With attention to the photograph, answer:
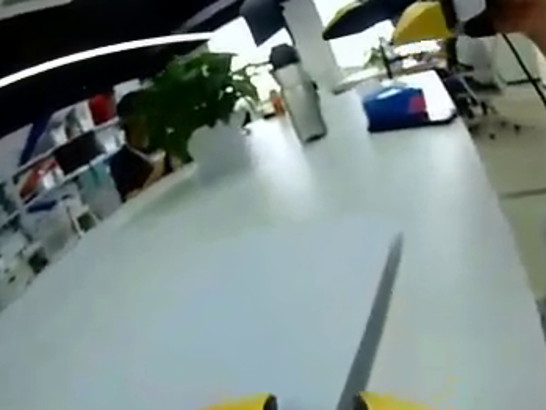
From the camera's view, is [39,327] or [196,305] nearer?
[196,305]

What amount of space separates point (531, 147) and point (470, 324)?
9.415 feet

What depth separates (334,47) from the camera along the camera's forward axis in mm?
4780

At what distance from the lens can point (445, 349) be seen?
5.26 inches

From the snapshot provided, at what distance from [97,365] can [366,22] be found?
384 mm

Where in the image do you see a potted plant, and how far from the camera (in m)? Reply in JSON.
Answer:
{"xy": [194, 102], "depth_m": 0.725}

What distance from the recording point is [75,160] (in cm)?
365.4

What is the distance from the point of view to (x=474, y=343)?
12.8 centimetres

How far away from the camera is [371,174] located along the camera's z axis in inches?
15.60

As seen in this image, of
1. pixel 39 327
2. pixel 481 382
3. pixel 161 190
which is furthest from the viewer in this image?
pixel 161 190

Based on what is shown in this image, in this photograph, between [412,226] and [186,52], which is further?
[186,52]

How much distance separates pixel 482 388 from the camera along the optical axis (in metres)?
0.10

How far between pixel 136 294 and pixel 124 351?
0.11 metres

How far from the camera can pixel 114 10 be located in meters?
3.39

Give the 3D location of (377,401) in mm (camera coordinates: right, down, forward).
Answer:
(33, 62, 88)

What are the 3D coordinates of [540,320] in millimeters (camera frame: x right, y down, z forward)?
(133, 52, 118)

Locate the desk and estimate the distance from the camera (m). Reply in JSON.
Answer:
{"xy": [293, 185], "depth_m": 0.478}

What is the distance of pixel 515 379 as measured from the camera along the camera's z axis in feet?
0.32

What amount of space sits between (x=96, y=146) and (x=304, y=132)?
4.03 metres

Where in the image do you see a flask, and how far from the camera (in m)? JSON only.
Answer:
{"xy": [299, 91], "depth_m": 0.718}
